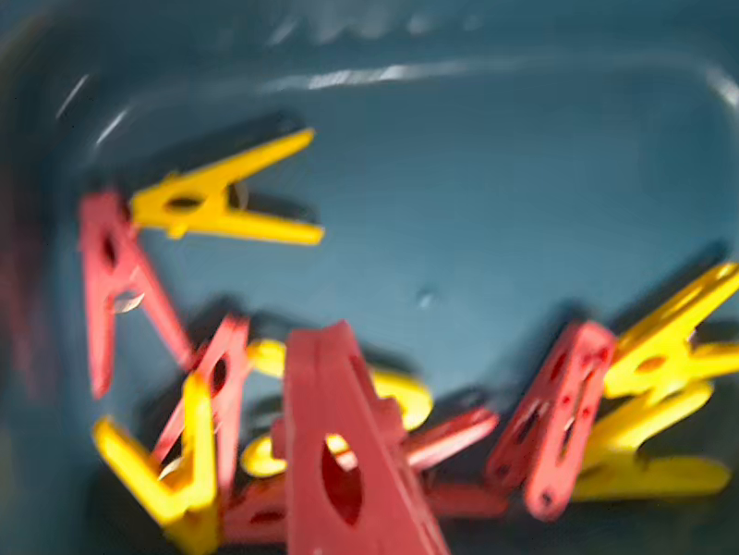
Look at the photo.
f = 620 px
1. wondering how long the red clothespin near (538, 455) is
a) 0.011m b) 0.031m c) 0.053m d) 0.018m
c
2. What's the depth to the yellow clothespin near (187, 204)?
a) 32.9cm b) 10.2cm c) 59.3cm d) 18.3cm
d
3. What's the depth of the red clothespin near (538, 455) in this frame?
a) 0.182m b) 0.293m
a
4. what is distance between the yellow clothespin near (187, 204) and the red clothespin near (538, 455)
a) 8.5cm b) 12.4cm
b
